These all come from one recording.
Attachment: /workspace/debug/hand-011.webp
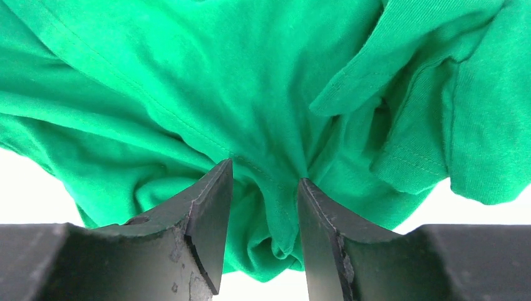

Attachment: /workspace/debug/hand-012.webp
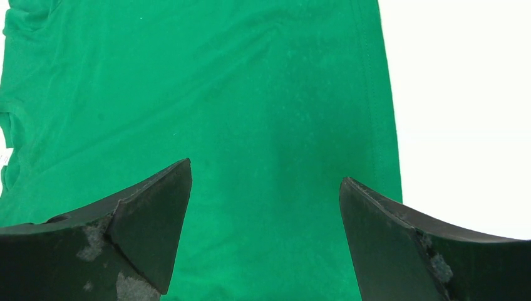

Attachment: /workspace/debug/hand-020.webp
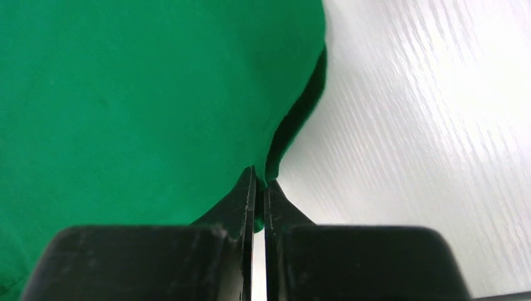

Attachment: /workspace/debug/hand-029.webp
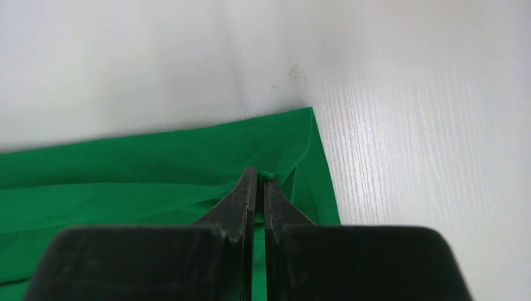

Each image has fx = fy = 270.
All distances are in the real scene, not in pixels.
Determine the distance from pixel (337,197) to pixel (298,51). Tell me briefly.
Estimated: 5.3 inches.
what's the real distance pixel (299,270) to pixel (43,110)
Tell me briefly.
roughly 12.3 inches
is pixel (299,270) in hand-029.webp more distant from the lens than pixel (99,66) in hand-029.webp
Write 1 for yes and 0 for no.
0
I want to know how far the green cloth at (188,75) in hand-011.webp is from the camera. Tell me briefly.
Roughly 6.7 inches.
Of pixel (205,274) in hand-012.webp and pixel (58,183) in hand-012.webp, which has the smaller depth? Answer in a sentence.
Pixel (205,274) in hand-012.webp is closer.
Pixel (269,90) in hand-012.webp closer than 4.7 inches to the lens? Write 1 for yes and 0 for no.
0
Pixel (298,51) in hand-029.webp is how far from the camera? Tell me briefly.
Approximately 9.1 inches.
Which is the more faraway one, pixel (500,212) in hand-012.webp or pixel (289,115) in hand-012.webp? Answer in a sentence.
I think pixel (289,115) in hand-012.webp.
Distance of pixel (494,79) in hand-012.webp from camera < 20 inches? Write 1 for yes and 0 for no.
1
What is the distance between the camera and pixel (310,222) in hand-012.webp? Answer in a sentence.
It's 9.8 inches away.
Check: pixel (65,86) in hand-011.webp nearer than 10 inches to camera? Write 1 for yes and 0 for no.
1
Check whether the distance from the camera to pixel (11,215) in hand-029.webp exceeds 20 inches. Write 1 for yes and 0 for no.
0
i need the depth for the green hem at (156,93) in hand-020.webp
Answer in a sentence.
I'd estimate 8.1 inches.
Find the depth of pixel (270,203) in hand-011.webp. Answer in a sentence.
It's 6.4 inches away.
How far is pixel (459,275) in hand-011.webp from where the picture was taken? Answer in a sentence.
It's about 1.2 inches away.
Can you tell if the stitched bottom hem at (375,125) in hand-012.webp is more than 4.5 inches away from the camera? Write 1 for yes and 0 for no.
1
